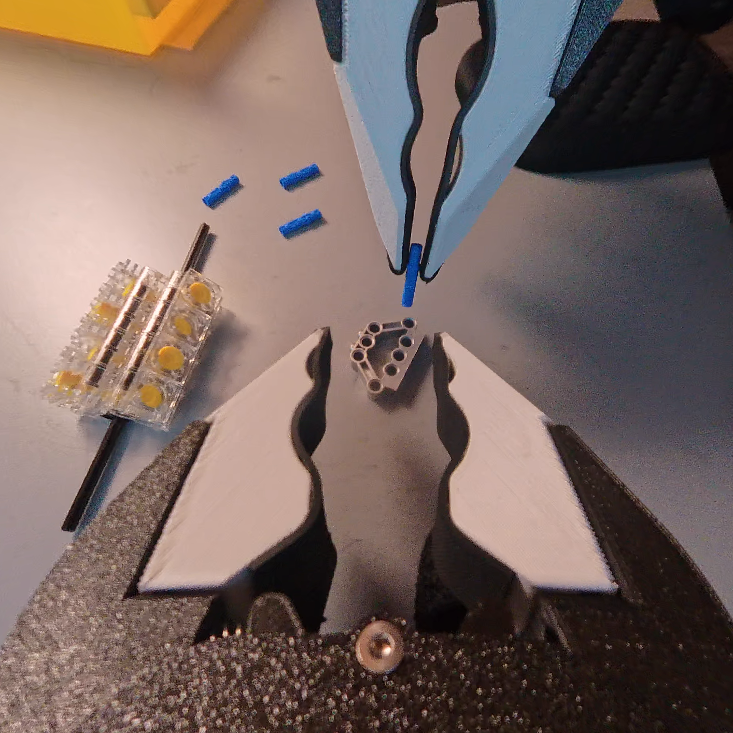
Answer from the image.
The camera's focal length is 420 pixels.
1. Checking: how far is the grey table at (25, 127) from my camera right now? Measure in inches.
Roughly 10.4 inches.
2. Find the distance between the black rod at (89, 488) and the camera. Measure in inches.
Roughly 6.4 inches.
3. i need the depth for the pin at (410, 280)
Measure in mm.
Roughly 158 millimeters.
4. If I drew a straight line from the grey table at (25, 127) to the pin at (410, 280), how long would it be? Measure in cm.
Roughly 26.6 centimeters.
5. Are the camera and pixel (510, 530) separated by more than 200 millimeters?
No.
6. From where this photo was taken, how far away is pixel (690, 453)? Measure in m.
Roughly 0.171 meters.
